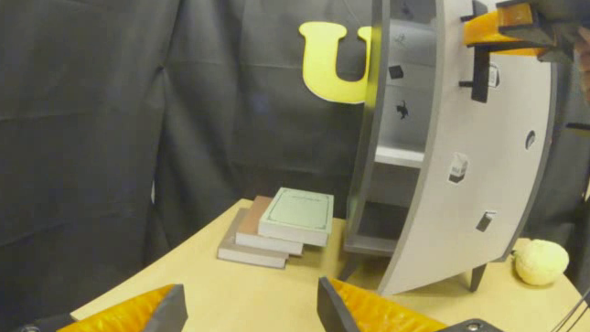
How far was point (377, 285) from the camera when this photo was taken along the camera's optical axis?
0.638 metres

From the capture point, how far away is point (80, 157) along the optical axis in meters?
0.703

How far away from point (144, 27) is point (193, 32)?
0.641 ft

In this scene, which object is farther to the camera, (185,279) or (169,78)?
(169,78)

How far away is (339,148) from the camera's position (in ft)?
3.197

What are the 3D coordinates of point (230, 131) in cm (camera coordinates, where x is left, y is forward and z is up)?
(22.7, 101.2, 14.0)

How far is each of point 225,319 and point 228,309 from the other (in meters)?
0.032

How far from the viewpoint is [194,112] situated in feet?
3.300

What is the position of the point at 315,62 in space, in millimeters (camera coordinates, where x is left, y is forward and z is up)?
(-76, 924, 390)

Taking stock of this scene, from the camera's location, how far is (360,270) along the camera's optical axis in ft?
2.300

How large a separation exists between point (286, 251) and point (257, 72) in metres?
0.676

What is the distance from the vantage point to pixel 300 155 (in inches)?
39.20

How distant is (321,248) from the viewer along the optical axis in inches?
30.86

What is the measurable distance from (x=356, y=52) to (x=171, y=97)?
69.9 cm

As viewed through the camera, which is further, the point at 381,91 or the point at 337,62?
the point at 337,62

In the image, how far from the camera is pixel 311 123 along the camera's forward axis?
3.170 ft

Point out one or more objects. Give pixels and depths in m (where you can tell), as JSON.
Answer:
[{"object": "tabletop", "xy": [253, 329], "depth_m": 0.449}, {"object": "cabinet door", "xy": [472, 111]}]

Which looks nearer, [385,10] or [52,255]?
[385,10]
